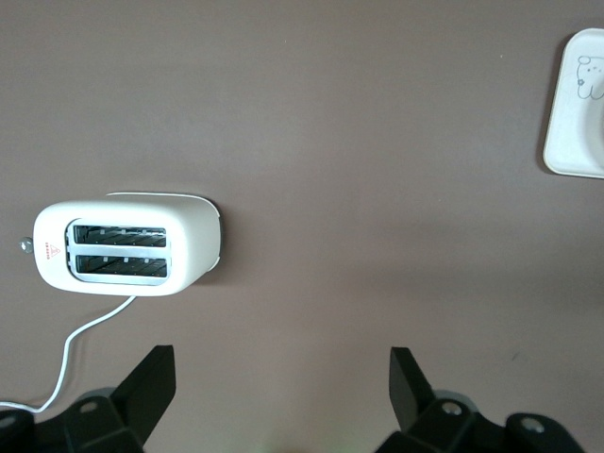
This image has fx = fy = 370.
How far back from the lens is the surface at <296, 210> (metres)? About 0.630 m.
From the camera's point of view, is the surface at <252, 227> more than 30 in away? No.
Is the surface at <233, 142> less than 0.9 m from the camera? Yes.
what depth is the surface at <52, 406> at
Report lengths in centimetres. About 71.1 cm.
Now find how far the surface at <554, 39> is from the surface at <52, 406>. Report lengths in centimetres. About 110.6 cm.
